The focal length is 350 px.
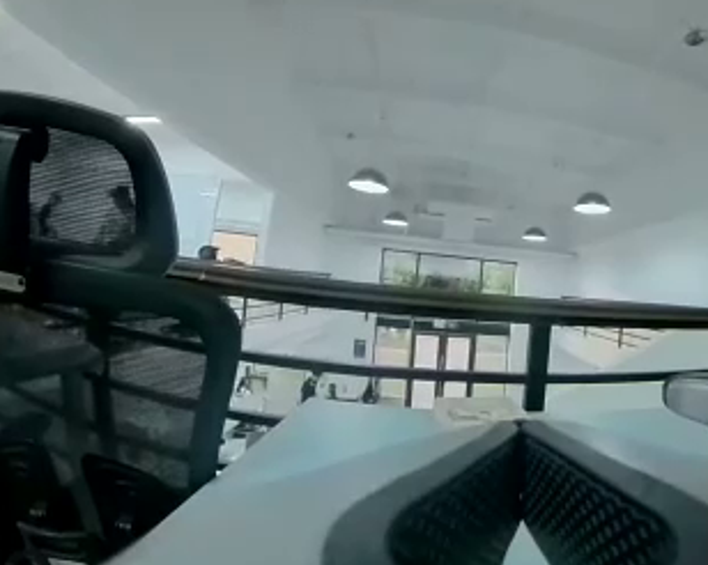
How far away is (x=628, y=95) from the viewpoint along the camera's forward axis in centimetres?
282.1

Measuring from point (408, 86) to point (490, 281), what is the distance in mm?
3561

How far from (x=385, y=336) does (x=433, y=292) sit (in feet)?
24.717

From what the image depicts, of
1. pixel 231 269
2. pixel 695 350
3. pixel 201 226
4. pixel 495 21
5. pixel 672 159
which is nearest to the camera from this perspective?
pixel 231 269

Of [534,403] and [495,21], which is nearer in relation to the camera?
[534,403]

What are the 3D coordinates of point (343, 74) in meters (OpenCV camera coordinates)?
(-0.298, -2.624, 4.237)

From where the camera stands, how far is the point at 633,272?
13.617 feet

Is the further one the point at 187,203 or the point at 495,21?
the point at 187,203

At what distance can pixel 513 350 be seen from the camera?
7460mm

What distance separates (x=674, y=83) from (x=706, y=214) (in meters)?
1.731

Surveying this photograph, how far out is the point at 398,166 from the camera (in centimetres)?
608.6

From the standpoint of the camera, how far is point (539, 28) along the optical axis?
2.523 meters

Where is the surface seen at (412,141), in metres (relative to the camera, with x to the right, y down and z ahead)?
(0.824, -2.267, 5.356)

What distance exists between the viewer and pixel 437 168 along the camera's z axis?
5893mm

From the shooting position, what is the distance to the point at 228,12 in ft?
10.188

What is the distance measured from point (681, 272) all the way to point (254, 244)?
635.6 cm

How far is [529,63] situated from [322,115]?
316.9 cm

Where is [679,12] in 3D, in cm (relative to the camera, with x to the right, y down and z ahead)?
(247.7, -239.9, 154.0)

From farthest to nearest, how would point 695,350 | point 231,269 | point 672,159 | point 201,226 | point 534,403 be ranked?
point 201,226 > point 672,159 > point 695,350 > point 231,269 > point 534,403

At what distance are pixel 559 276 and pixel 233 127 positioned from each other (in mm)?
5455

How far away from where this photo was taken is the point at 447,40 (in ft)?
10.239

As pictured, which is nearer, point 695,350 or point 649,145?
point 695,350

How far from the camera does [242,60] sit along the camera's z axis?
3656 millimetres
